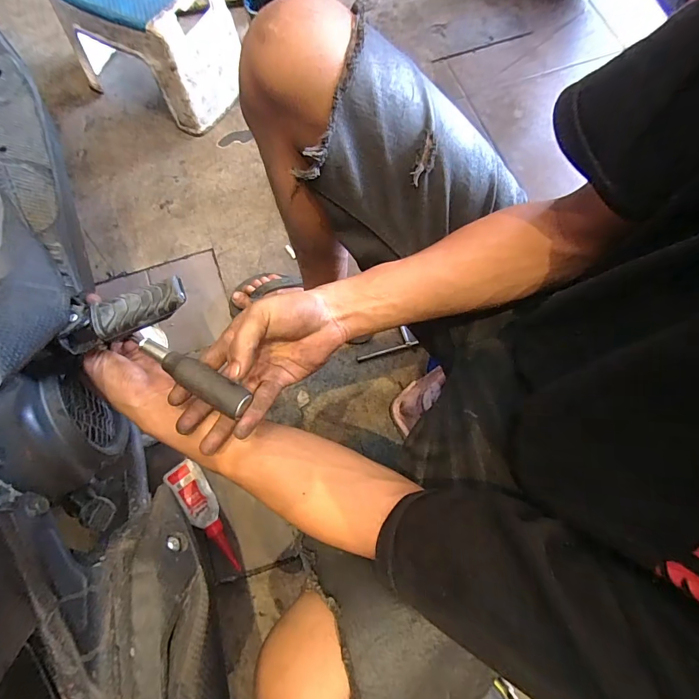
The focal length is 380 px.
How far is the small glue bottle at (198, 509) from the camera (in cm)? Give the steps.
Opposite edges: (175, 466), (241, 572)
Actual size ~ 20.4 cm
Apparent size = sqrt((241 - 175)**2 + (572 - 466)**2) = 125 px
Depth = focal length * actual size / apparent size = 380 * 20.4 / 125 = 62.0 cm
